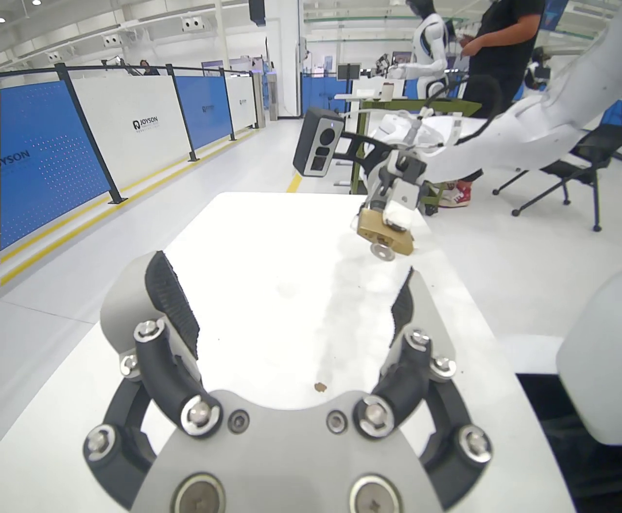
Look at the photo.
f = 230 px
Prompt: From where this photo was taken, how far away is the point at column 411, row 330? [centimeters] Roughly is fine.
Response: 9 centimeters

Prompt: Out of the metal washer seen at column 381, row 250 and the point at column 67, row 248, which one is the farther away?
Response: The point at column 67, row 248

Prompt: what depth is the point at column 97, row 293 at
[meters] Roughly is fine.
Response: 1.30 meters

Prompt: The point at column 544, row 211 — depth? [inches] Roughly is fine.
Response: 77 inches

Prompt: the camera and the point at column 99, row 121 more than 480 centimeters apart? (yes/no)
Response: No

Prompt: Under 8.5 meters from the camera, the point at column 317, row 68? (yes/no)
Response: Yes

